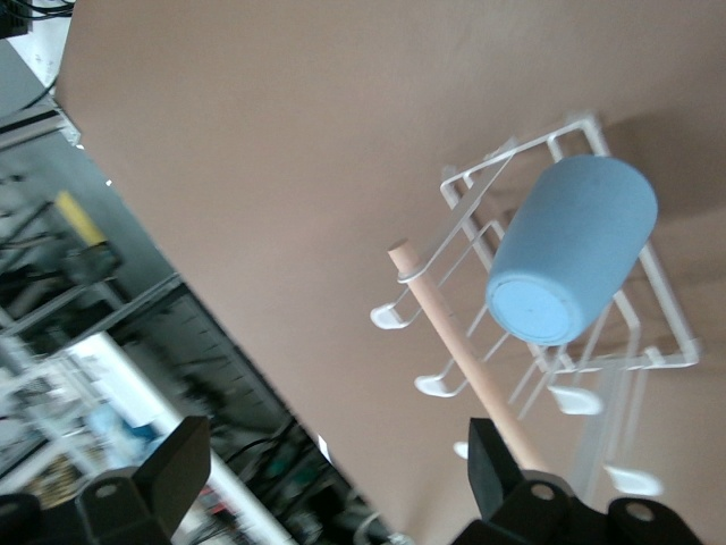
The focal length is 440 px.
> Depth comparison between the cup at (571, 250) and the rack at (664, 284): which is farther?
The rack
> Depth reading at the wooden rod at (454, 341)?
0.25 m
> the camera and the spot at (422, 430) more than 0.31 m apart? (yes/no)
Yes
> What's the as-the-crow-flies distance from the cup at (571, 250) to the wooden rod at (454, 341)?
0.08 m
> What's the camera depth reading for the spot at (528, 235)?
0.24 m
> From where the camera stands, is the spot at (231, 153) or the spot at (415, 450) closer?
The spot at (231, 153)
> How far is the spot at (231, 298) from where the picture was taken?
0.76 m
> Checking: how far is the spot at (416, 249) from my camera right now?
0.47 m
